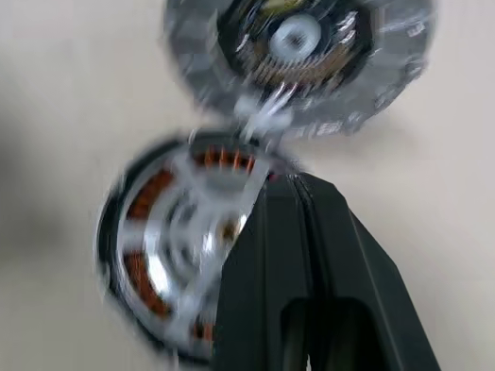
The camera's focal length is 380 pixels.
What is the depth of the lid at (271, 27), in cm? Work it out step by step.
Physical size ~ 9.2 cm
Opposite edges: (164, 27), (433, 27)
Size in pixels = 433 - 164 = 269 px
Distance = focal length * physical size / size in pixels = 380 * 9.2 / 269 = 13.0 cm
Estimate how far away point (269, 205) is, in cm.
7.5
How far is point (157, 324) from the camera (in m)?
0.125
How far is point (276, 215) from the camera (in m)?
0.073
